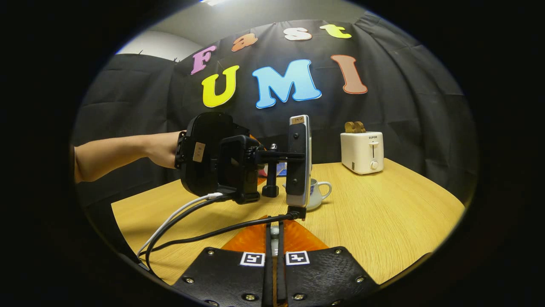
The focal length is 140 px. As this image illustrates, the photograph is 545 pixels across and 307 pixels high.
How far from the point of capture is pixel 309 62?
554 millimetres

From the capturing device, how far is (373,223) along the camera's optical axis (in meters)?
0.170

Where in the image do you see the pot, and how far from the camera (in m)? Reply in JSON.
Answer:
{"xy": [317, 194], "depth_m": 0.277}

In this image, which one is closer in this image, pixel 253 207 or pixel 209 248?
pixel 209 248

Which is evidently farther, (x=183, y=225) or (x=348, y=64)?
(x=348, y=64)

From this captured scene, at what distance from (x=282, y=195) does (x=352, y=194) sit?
194mm

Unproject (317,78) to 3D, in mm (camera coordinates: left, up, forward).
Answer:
(-223, 457, 569)

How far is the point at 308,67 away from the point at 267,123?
1.397 ft

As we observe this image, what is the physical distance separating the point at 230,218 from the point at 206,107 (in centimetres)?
74.9

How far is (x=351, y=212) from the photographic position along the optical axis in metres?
0.227

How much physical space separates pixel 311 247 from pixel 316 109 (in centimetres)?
65.7

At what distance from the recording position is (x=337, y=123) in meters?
0.601

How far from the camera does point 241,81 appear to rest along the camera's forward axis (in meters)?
0.664

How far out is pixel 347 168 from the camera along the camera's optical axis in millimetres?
517

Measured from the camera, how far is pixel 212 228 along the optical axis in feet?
0.760

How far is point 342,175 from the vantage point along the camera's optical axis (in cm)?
45.2

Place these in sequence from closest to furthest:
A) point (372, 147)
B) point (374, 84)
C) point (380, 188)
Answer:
point (380, 188) < point (372, 147) < point (374, 84)

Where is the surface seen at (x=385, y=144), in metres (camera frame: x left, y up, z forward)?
(-0.613, 0.078, 0.558)
